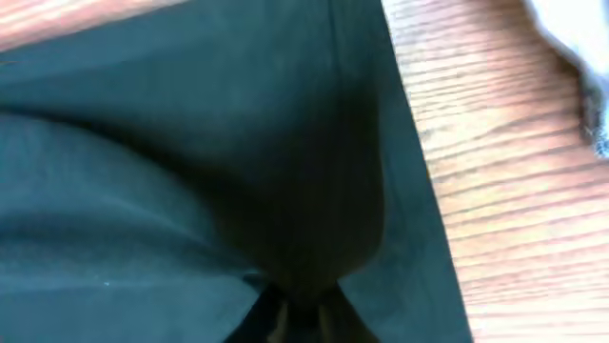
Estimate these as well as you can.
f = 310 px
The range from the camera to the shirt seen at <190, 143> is 17cm.
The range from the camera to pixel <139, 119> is 17cm.
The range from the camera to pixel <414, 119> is 17cm.
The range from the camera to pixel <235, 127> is 17cm.
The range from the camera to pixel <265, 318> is 6cm.
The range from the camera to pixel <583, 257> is 18cm.
